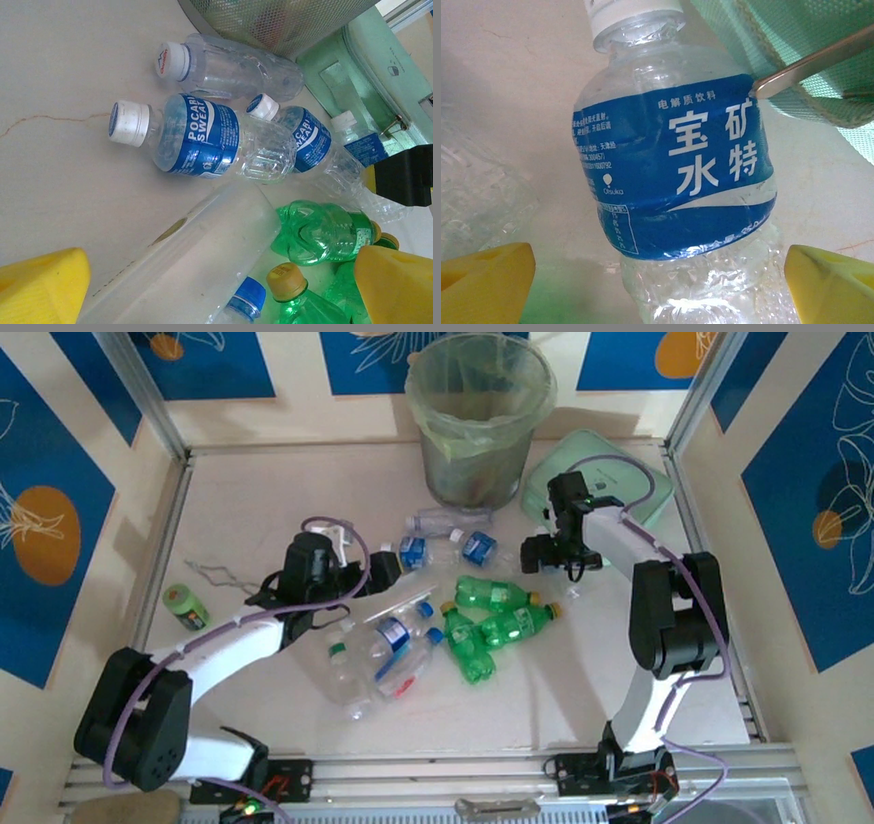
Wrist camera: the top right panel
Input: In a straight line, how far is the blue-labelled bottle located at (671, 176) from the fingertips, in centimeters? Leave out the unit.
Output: 3.7
